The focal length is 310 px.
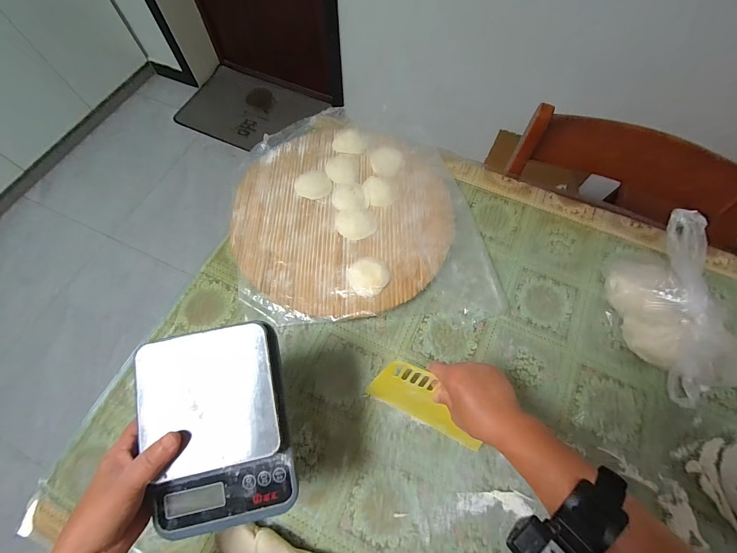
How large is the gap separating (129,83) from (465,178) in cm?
196.4

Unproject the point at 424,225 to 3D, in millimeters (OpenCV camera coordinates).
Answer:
(103, -92, 562)

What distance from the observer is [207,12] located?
5.317 ft

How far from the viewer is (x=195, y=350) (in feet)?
1.001

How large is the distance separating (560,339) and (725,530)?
0.972 feet

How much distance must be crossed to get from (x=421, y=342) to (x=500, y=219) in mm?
286

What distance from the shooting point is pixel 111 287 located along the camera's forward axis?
1315 mm

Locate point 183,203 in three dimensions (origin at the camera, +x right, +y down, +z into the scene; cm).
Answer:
(-92.9, -36.8, 157.4)

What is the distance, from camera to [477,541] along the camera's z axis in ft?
1.331

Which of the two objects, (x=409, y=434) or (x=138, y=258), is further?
(x=138, y=258)

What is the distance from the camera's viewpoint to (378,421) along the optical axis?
0.457 metres

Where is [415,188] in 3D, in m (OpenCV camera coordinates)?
(0.090, -0.167, 0.593)

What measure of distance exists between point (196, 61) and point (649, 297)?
2.187 meters

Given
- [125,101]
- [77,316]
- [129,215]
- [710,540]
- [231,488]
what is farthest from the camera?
[125,101]

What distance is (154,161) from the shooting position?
155.0 cm

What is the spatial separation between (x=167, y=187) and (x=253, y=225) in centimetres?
130.4

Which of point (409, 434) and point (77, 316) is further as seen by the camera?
point (77, 316)

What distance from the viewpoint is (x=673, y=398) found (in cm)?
44.4

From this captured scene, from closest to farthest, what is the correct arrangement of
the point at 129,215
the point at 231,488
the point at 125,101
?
the point at 231,488 < the point at 129,215 < the point at 125,101

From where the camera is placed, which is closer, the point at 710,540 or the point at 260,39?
the point at 710,540

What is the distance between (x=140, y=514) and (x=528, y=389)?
19.35 inches

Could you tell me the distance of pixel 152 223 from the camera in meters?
1.477

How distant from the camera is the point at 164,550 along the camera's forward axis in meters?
0.396
